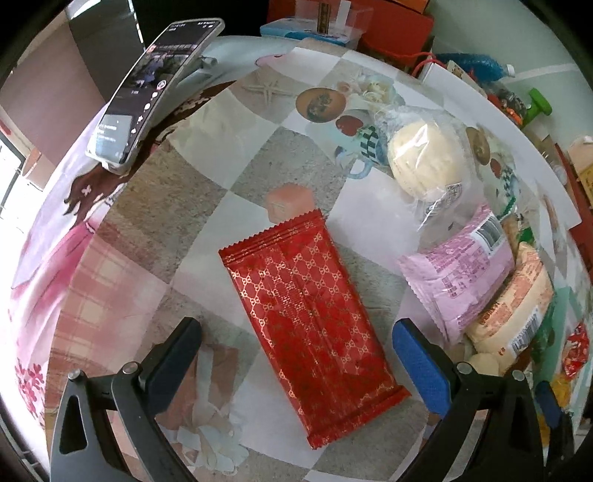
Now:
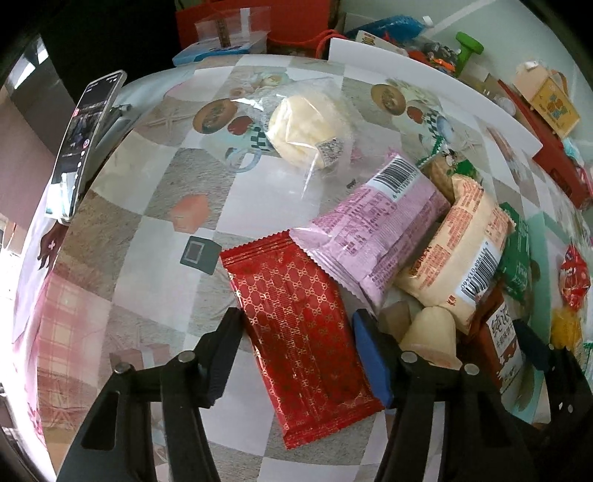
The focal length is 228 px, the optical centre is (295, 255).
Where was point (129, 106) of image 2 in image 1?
[214, 61]
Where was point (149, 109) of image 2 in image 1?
[240, 71]
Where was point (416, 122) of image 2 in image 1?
[495, 175]
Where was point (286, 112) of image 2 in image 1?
[420, 139]
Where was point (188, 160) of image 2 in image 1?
[291, 144]
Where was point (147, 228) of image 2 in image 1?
[232, 208]
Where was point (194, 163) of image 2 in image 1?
[298, 149]
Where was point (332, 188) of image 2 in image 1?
[435, 225]
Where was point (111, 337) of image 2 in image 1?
[159, 326]
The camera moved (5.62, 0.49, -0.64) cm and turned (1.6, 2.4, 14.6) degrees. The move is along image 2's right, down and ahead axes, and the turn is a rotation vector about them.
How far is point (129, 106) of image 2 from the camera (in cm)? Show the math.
Same point in image 1: (214, 61)
Lens distortion: too large to triangulate
Estimated depth ≈ 16.9 cm
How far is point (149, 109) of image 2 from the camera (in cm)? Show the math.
Same point in image 1: (240, 71)
Lens distortion: too large to triangulate
Estimated depth ≈ 18.3 cm
